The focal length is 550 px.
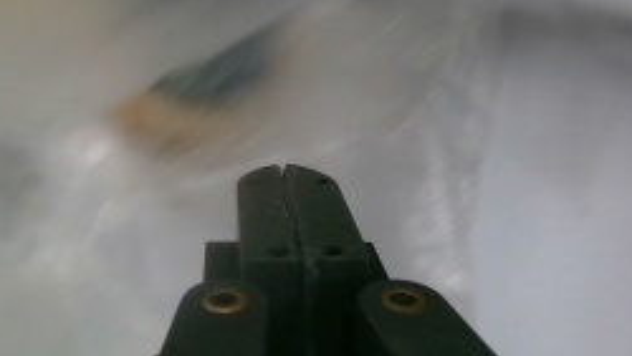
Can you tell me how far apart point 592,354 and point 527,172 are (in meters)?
0.074

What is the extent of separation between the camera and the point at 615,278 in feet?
0.734

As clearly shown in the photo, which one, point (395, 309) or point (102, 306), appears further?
point (102, 306)

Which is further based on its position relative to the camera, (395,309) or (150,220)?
(150,220)

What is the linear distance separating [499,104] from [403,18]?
62 millimetres

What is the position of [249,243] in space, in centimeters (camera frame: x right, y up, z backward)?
(-1.1, -1.0, -8.5)

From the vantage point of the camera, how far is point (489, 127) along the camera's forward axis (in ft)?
0.823

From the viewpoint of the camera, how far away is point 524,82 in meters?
0.278

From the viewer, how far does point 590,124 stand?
0.274 meters

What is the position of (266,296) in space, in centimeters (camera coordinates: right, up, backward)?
(-0.7, -1.6, -7.3)

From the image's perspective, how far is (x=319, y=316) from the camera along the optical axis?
0.080m

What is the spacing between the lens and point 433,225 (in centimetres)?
21.0

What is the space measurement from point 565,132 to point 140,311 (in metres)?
0.204

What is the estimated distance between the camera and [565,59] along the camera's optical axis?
0.300 m

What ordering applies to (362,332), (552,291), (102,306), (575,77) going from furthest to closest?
(575,77), (552,291), (102,306), (362,332)

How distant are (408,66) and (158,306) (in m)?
0.159

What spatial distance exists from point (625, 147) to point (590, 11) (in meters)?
0.105

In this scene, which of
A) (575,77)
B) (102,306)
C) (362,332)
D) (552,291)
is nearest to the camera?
(362,332)

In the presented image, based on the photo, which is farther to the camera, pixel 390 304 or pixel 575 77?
pixel 575 77

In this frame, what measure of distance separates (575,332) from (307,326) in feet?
0.509

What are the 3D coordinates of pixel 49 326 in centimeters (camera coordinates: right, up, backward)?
(-7.4, -4.2, -14.4)

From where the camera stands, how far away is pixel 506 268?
0.210 metres

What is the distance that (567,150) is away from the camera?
0.849 ft
